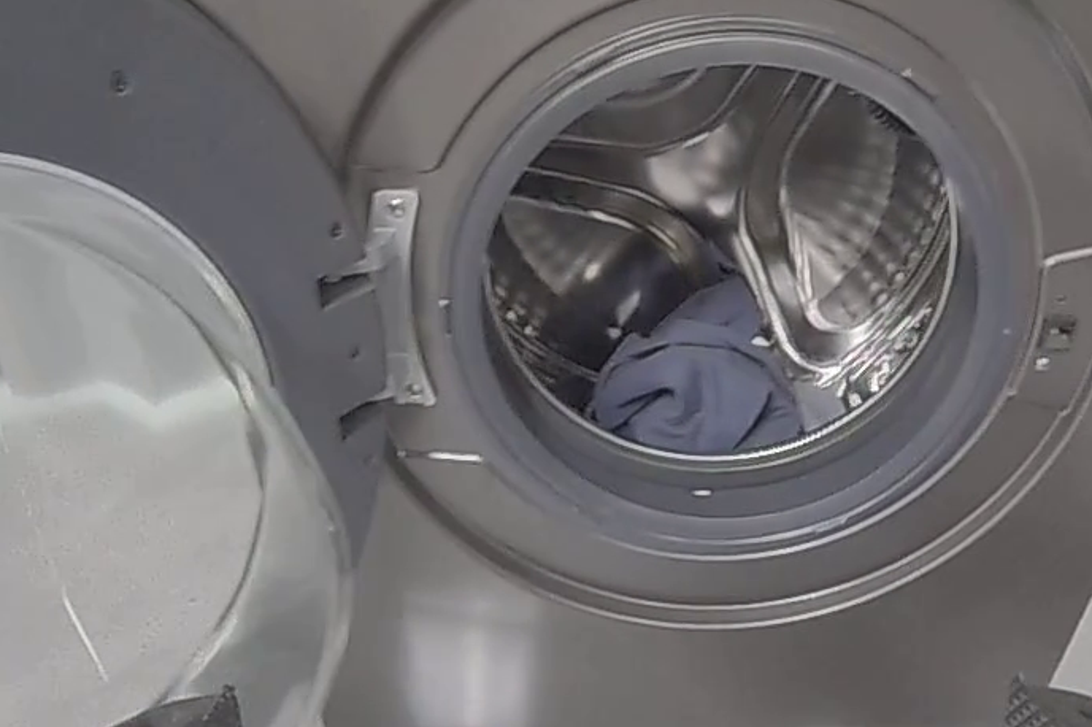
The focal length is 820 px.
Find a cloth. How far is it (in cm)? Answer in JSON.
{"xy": [695, 386], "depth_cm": 58.4}
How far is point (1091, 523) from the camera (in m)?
0.494
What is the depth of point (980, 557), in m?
0.508
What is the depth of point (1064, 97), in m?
0.387
